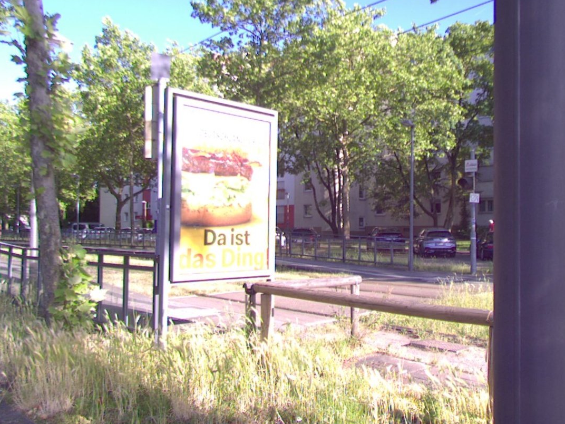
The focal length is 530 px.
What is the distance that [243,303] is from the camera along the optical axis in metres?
9.83

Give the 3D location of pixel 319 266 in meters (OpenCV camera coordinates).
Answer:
(1.26, 1.77, 17.71)

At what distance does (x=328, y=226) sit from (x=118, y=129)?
2199 centimetres

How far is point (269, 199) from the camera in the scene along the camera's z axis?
20.6 feet

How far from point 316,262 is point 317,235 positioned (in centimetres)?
116

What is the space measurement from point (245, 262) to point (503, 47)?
4324mm

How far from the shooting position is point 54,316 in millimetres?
7877

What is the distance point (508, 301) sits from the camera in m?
8.49

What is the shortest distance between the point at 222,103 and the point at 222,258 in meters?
1.66

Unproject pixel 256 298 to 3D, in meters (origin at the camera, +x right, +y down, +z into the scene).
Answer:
(-0.47, 1.63, 10.23)

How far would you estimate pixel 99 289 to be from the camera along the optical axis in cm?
657

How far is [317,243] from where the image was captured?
1940 centimetres

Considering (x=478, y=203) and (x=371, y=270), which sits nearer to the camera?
(x=371, y=270)

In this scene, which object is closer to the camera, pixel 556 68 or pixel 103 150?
pixel 556 68

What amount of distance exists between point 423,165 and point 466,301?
103 feet

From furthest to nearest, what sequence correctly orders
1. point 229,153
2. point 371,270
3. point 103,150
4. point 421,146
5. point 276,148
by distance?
point 103,150, point 421,146, point 371,270, point 276,148, point 229,153

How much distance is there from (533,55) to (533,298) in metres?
9.02

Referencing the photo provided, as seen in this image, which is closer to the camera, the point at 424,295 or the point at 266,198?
the point at 266,198

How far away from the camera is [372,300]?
9.86m

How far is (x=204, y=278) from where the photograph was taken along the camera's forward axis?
18.6 feet

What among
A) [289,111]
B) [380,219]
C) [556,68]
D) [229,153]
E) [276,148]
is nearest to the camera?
[556,68]

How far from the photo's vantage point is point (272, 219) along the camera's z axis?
6263 mm

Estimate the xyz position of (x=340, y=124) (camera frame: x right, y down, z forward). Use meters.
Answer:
(3.63, -5.25, 32.51)
